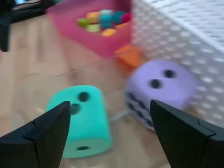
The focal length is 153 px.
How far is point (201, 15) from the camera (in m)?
0.34
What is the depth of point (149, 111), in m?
0.21
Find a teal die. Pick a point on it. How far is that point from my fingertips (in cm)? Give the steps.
Where the fingertips would meet: at (114, 109), depth: about 10.9 cm
Teal die: at (84, 119), depth: about 19.0 cm
Ahead = object depth - fingertip depth = 19.0 - 10.9 = 8.1 cm
Right of the fingertips: about -3.0 cm
Down from the fingertips: about 2.6 cm
Distance = sqrt(ahead^2 + right^2 + down^2) = sqrt(8.1^2 + (-3.0)^2 + 2.6^2) = 9.0 cm
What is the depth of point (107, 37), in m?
0.33
